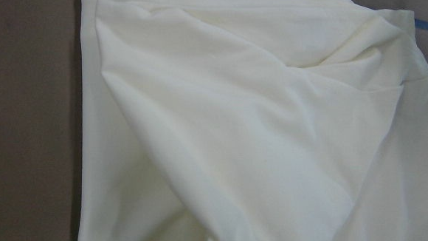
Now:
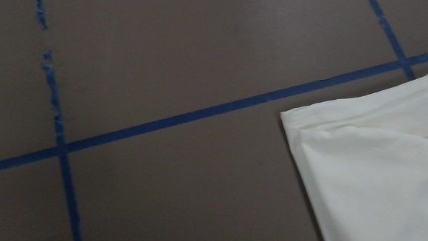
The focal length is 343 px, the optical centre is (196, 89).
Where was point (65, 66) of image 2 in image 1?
out of view
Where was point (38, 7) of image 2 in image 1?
out of view
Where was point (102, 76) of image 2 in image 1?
out of view
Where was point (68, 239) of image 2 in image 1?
out of view
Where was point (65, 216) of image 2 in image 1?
out of view
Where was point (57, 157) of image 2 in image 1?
out of view
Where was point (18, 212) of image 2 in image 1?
out of view
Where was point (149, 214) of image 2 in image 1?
out of view
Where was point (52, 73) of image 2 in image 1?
out of view
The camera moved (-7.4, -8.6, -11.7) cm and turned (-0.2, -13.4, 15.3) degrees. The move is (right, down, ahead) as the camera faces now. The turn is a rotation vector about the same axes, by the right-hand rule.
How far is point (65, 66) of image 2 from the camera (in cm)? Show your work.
Same point in image 1: out of view, so can't triangulate
Depth by eye ≈ 37.2 cm
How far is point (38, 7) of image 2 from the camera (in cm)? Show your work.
Same point in image 1: out of view, so can't triangulate
Depth by eye ≈ 39.0 cm
